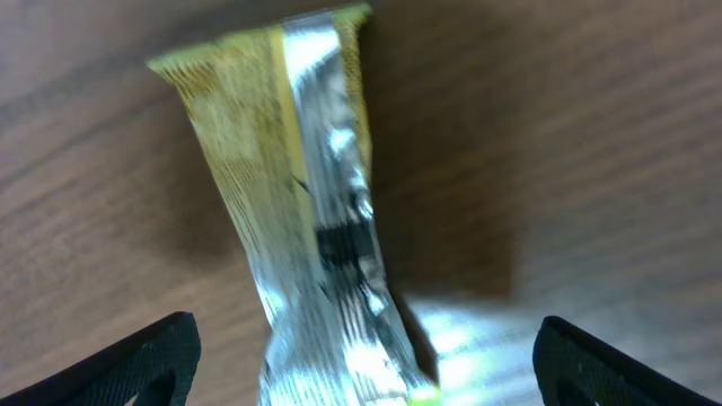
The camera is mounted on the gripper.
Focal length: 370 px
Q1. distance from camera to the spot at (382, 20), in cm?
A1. 10.3 cm.

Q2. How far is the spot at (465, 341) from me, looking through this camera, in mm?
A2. 115 mm.

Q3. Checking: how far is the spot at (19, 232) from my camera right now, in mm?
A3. 133 mm.

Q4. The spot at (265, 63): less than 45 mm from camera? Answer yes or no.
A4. No.

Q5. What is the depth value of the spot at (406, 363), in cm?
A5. 9.9 cm.

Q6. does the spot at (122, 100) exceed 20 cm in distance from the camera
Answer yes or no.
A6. No.

